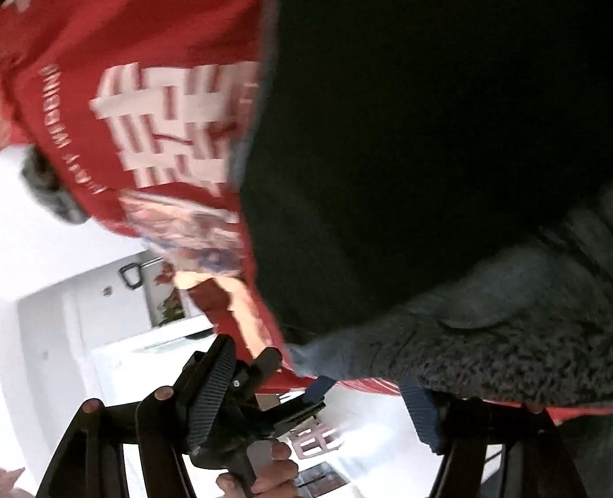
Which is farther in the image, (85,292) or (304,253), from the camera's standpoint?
(85,292)

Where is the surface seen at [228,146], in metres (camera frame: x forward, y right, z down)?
(0.519, -0.161, -0.213)

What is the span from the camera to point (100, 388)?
6.845 feet

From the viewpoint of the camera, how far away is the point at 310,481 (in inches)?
101.47

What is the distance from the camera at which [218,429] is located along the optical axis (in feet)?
0.544

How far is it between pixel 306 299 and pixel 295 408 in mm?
125

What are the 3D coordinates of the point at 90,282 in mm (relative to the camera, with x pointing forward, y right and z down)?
(2312, -2402, 320)

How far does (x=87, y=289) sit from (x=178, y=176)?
9.127ft

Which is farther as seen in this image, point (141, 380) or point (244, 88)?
point (141, 380)

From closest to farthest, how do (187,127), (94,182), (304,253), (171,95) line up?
1. (304,253)
2. (171,95)
3. (187,127)
4. (94,182)

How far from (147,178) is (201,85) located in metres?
0.313

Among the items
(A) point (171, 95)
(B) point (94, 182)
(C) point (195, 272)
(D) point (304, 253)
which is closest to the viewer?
(D) point (304, 253)

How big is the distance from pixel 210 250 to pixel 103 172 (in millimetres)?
359

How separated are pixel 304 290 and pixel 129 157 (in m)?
0.537

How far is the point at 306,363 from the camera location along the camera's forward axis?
28.5 centimetres

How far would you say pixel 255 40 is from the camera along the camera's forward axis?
318 millimetres

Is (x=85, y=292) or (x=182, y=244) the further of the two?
(x=85, y=292)

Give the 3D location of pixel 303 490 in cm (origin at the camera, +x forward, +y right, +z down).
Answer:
(249.3, -6.1, 311.1)

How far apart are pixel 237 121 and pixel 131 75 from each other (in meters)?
0.219

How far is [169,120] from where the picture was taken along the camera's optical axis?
1.352ft

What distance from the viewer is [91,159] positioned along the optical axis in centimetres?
45.5

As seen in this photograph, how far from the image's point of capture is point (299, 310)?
0.834ft

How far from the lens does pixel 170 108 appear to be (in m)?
0.385
